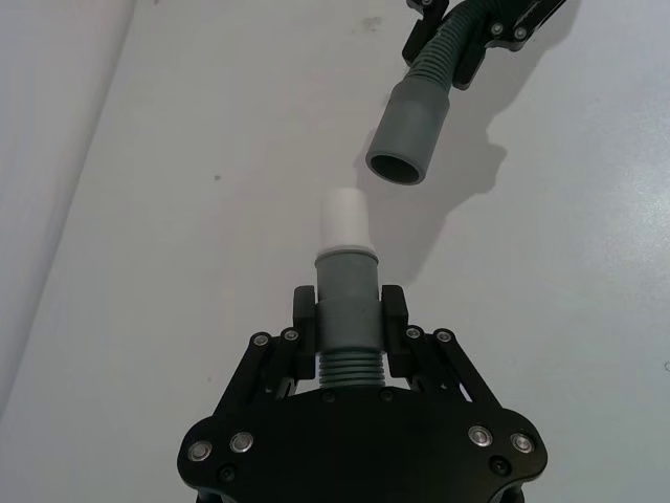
> camera to pixel (479, 126) longer than camera to pixel (576, 270)?
yes
> camera to pixel (194, 459) distance pls
(in millimetres)
93 millimeters
> In the actual world, pixel (553, 364) is how far from pixel (196, 441) (millimetres)?
185 millimeters
> Which is farther away in this picture, pixel (553, 364) or pixel (196, 441)?
pixel (553, 364)
> What distance separates pixel (576, 250) from the camera (millimetres)?
236 millimeters
